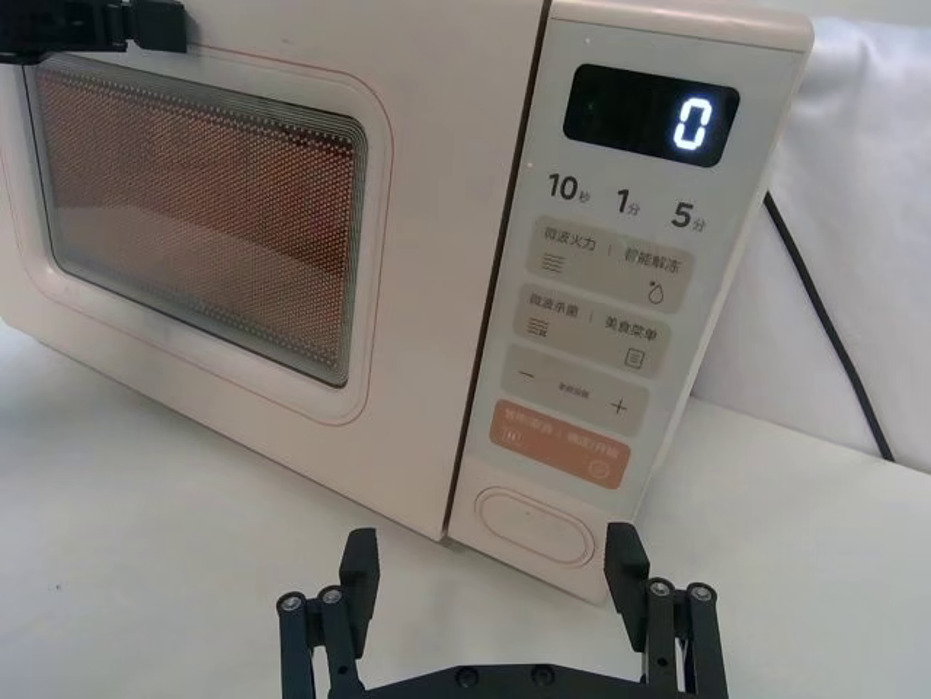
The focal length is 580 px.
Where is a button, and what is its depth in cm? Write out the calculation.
Pixel: (537, 526)
Edges: (476, 499), (592, 554)
Apparent span = sqrt((592 - 476)^2 + (554 - 499)^2) = 128 px
Physical span ≈ 5.7 cm
Distance = focal length * physical span / apparent span = 580 * 5.7 / 128 = 25.8 cm
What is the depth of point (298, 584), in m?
0.263
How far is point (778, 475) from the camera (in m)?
0.419
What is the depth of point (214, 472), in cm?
32.2
